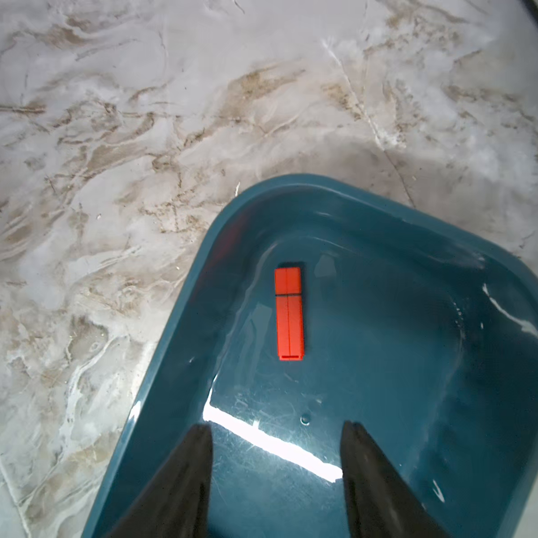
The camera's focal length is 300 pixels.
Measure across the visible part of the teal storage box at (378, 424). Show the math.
Actual size ≈ 16.6 cm
Edges: (161, 338), (532, 486)
Apparent size = √((532 - 161)² + (486 - 338)²) = 399 px
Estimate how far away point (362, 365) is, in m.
0.19
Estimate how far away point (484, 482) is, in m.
0.14
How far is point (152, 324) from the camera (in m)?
0.22
